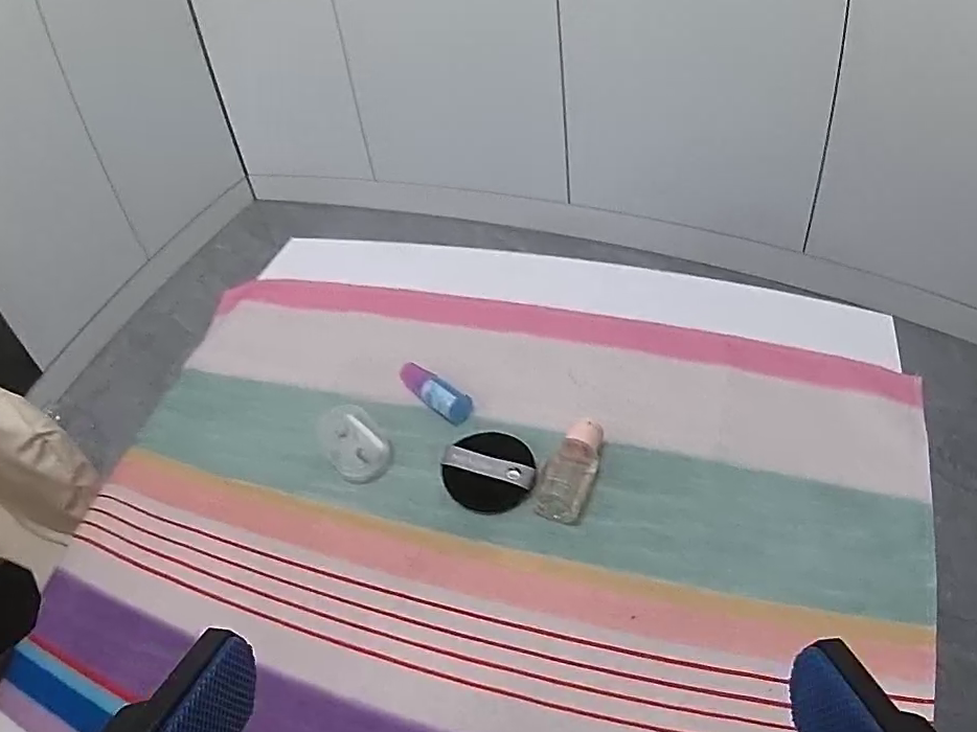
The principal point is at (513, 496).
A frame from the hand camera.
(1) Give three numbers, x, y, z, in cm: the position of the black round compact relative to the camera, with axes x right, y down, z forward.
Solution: -1.6, 1.0, 37.1
